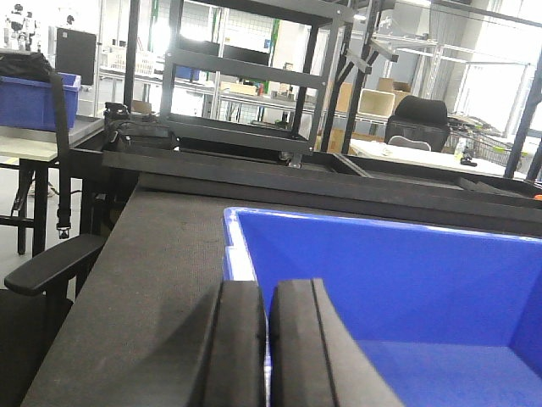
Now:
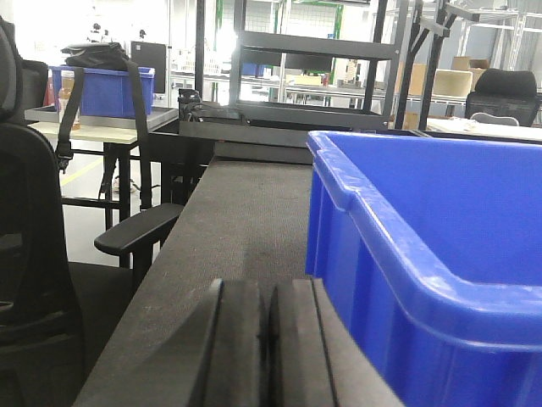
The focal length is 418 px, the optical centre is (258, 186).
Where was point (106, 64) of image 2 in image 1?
[26, 73]
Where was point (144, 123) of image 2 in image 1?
[65, 140]
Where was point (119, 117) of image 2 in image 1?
[39, 129]
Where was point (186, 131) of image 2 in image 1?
[110, 161]
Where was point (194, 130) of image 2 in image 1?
[118, 160]
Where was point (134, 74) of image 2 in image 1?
[57, 87]
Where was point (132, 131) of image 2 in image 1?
[52, 145]
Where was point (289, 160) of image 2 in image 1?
[214, 194]
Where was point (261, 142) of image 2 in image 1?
[187, 174]
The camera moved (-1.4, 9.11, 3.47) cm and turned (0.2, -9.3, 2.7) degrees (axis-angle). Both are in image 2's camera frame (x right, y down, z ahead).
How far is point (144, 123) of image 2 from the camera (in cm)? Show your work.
Match in image 1: (65, 140)
Lens distortion: small
With the camera's turn undone = (65, 140) rotated by (-0.2, 9.3, -2.7) degrees = (140, 151)
Shift in y = 151 − 123 = 28 px
Pixels from centre = 151 − 186 = -35 px
Depth = (focal length × move down − pixels from centre × move ahead) ÷ shift = (418 × 9.11 − (-35) × 3.47) ÷ 28 = (3807.98 − (-121.45)) ÷ 28 = 3929.43 ÷ 28 = 140.3 cm
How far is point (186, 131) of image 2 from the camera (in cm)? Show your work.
Match in image 1: (110, 161)
Lens distortion: small
With the camera's turn undone = (110, 161) rotated by (-0.2, 9.3, -2.7) degrees = (182, 169)
Shift in y = 169 − 131 = 38 px
Pixels from centre = 169 − 186 = -17 px
Depth = (focal length × move down − pixels from centre × move ahead) ÷ shift = (418 × 9.11 − (-17) × 3.47) ÷ 38 = (3807.98 − (-58.99)) ÷ 38 = 3866.97 ÷ 38 = 101.8 cm
